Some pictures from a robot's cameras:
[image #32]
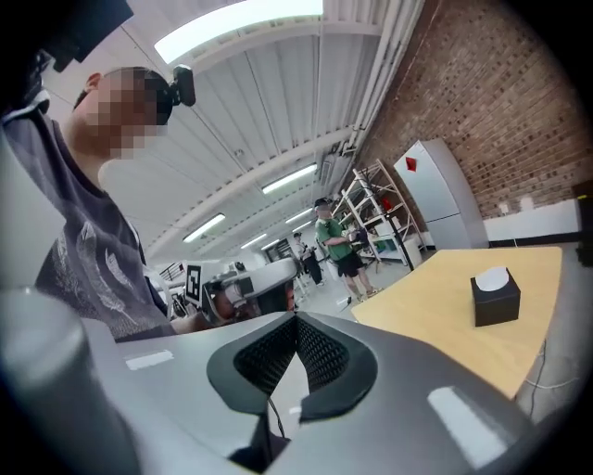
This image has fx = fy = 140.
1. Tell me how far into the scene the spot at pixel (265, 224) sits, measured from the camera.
14.8 ft from the camera.
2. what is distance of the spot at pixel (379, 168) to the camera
The depth is 7.6 ft.
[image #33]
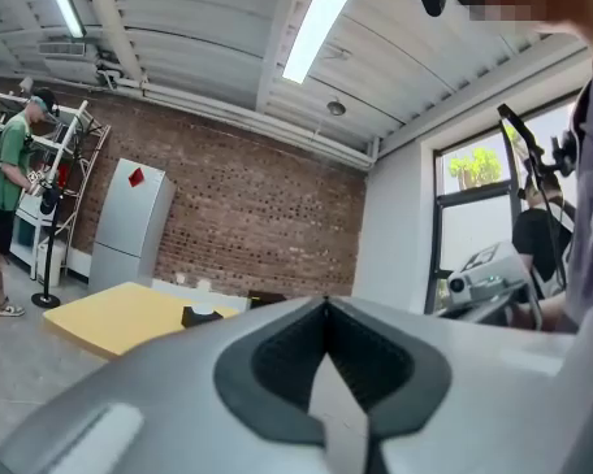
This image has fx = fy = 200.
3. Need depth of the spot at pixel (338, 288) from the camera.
The depth is 9.1 ft.
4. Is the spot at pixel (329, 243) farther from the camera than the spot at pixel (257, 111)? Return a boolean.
True
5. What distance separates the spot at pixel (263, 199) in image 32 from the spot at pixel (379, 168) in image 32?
It's about 9.1 ft.
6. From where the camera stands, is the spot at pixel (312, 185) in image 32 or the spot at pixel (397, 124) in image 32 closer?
The spot at pixel (397, 124) in image 32 is in front.
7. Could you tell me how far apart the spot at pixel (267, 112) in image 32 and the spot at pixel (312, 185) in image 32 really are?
Somewhere around 9.1 ft.
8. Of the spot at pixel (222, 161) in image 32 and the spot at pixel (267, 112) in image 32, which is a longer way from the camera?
The spot at pixel (222, 161) in image 32 is further away.
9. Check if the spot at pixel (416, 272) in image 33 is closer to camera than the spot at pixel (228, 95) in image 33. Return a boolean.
True
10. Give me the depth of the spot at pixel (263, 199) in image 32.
It's about 11.6 ft away.
